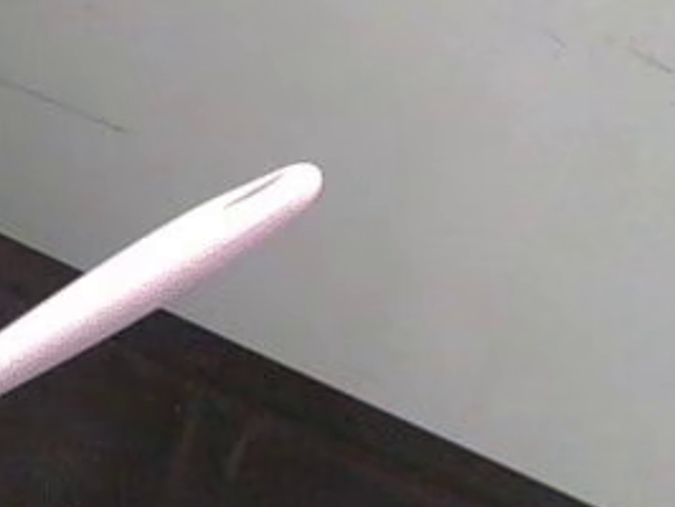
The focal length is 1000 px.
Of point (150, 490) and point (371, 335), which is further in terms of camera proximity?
point (371, 335)

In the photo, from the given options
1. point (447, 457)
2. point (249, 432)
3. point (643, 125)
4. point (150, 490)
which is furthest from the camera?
point (643, 125)

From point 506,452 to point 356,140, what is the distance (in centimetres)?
27.3

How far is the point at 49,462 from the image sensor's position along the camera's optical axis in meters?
0.335

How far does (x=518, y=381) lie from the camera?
780mm

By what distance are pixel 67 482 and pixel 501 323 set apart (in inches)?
18.96

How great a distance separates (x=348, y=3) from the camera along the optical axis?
2.266 feet

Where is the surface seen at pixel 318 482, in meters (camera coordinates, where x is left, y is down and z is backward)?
(0.008, 0.086, -0.381)

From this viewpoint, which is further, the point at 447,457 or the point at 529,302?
the point at 529,302

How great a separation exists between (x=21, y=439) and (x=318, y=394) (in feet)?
0.450

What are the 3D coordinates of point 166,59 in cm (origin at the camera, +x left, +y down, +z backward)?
(12.6, -14.3, -72.6)

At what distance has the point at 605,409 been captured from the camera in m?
0.776

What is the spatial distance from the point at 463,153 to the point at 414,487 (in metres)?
0.361

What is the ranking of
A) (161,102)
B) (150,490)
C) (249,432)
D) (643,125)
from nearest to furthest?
(150,490) < (249,432) < (643,125) < (161,102)

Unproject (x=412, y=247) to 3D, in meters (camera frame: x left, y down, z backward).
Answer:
(-0.053, -0.005, -0.751)

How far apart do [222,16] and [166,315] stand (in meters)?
0.338

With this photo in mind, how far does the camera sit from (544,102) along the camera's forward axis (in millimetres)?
698

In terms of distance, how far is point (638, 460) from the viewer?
31.02 inches

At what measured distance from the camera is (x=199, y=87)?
73.0 centimetres

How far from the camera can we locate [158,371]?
39.9cm

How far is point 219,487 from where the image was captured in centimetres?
35.7

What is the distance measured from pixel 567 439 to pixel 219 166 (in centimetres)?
33.5

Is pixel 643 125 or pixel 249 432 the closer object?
pixel 249 432
